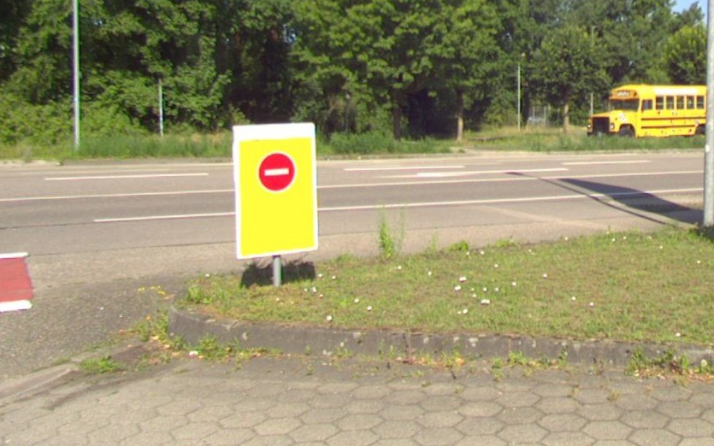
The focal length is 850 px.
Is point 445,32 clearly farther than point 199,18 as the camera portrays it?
No

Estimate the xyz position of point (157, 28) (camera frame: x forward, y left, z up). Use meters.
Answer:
(38.65, 8.54, 8.32)

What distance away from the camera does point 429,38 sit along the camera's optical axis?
1258 inches

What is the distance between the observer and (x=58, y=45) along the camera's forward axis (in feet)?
112

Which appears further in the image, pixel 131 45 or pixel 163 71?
pixel 163 71

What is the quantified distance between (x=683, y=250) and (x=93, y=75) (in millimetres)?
31868

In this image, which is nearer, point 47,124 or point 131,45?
point 47,124

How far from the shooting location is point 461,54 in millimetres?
32288

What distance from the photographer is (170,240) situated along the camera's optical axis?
10.1m

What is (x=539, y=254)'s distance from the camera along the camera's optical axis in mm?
8303

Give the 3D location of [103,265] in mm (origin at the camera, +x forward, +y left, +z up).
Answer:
(8747, 2338, -359)

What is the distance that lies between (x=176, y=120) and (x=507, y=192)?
29.5m

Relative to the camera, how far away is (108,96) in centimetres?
3665

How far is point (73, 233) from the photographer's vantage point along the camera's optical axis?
10742mm

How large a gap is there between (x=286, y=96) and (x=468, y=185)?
3030 centimetres

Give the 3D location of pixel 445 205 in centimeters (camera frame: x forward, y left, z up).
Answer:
(1335, -138, 26)

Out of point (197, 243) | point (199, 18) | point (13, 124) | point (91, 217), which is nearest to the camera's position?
point (197, 243)

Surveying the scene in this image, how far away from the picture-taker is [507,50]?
144 feet

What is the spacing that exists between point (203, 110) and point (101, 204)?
2488 centimetres

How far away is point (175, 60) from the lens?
40.4 m

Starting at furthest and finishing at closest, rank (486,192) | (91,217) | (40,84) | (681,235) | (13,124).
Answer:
(40,84)
(13,124)
(486,192)
(91,217)
(681,235)

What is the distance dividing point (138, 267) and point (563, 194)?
330 inches

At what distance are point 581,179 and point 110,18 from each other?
2443 cm
